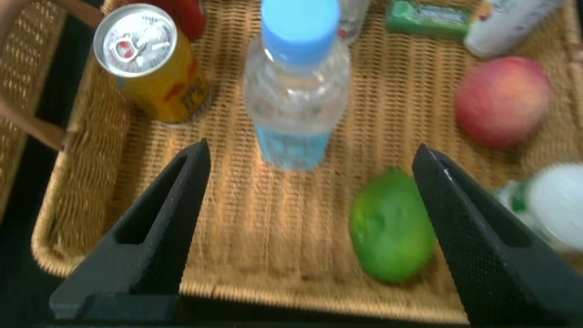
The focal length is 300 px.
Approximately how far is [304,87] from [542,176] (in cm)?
16.3

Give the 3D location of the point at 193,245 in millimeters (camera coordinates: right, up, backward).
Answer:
(-86, -70, -265)

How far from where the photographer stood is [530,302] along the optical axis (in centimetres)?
6.4

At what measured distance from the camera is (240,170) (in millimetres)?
281

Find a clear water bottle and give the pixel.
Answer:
[297, 92]

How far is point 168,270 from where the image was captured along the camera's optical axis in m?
0.084

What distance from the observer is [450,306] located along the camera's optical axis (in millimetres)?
198

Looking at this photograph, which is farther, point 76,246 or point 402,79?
point 402,79

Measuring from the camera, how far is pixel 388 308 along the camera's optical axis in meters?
0.195

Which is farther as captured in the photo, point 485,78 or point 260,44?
point 485,78

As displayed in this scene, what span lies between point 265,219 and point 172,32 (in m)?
0.168

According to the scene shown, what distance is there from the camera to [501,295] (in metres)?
0.072

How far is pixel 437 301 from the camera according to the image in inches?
8.35

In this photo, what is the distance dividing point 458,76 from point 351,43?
4.61 inches

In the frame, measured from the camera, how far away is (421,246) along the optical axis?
8.14 inches

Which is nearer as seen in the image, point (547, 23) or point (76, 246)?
point (76, 246)

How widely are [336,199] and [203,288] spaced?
136 millimetres

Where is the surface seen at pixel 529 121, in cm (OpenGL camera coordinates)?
(19.3, 3.6, -23.5)
